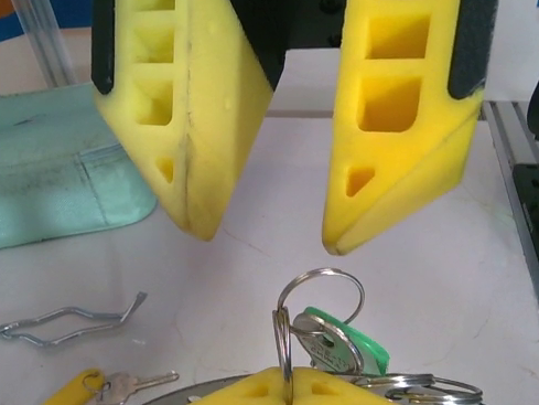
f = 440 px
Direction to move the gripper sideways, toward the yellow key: left.
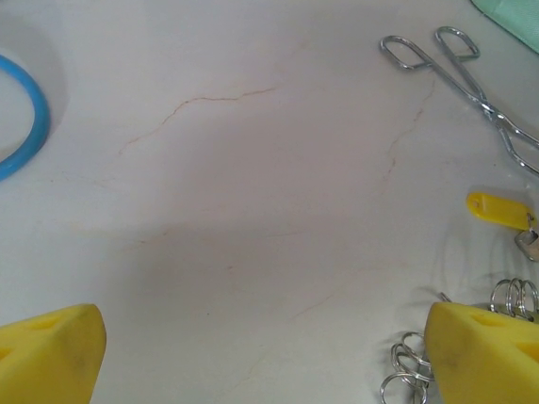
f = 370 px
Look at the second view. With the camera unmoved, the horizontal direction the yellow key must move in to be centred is left.
